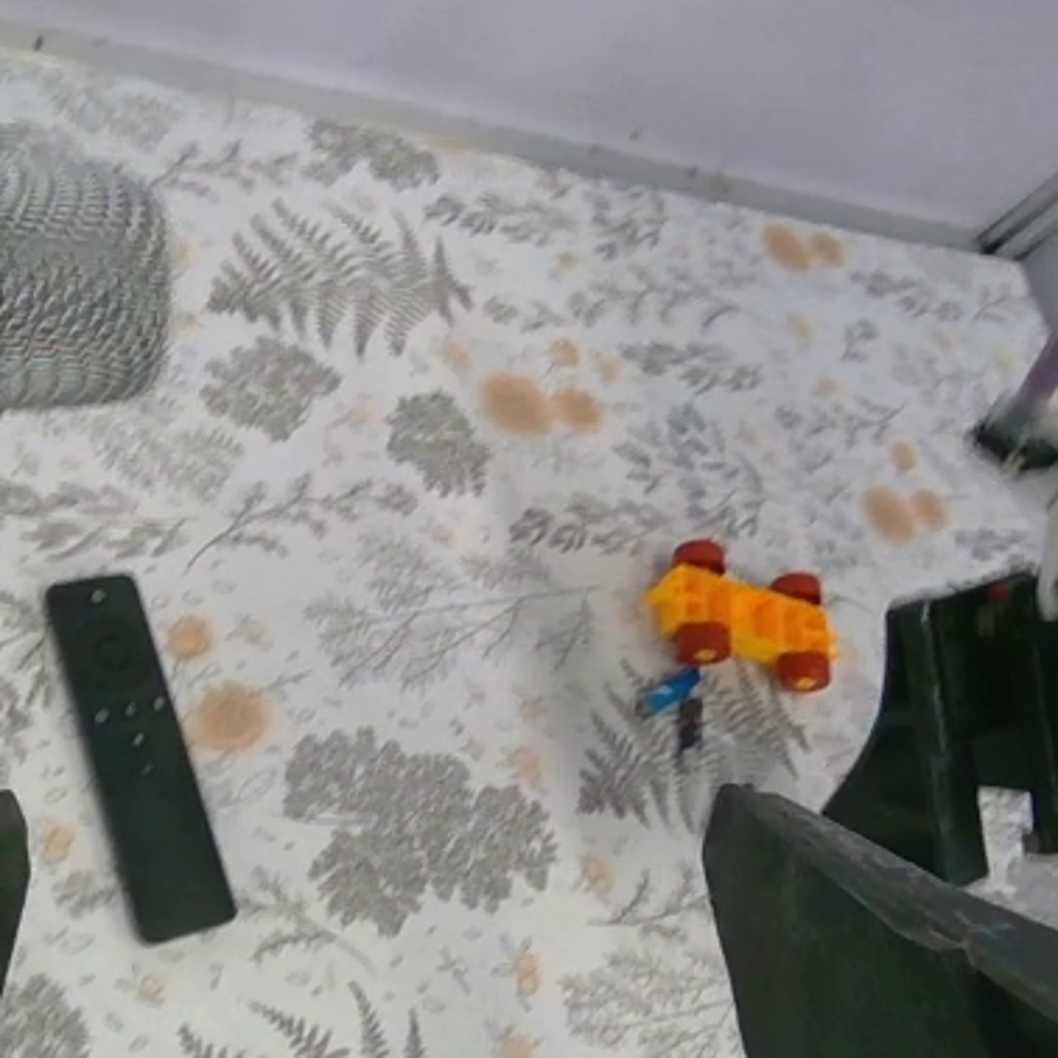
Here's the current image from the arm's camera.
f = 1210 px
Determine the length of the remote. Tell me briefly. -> Lengthwise, the remote comes in at around 15.0 cm.
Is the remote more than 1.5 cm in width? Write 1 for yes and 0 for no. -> 1
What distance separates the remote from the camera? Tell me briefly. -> The z-distance from the camera to the remote is 46.6 cm.
